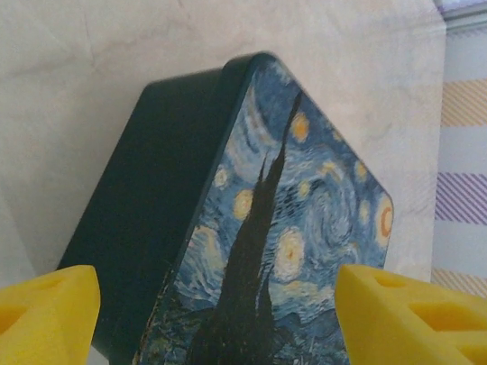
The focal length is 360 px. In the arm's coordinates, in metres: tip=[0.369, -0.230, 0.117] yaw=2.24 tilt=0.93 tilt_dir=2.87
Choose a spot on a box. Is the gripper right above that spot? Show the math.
Box: at (291, 230)
Spot straight below the gripper: (148, 263)
Error right in the image ~ 0.069 m
Error up in the image ~ 0.002 m
Image right, in the arm's axes = (cos(yaw), sin(yaw)) = (cos(2.24), sin(2.24)) = (-0.620, 0.784)
Image up, in the arm's axes = (-sin(yaw), cos(yaw)) = (-0.784, -0.620)
Move = error right * image right + error up * image up = 0.069 * (-0.620, 0.784) + 0.002 * (-0.784, -0.620) = (-0.044, 0.053) m
New position = tip + move = (0.369, -0.230) + (-0.044, 0.053) = (0.325, -0.177) m
Distance to move = sqrt((-0.044)**2 + 0.053**2) = 0.069 m
Lined up (within 0.02 m)? 0.069 >= 0.02, so no
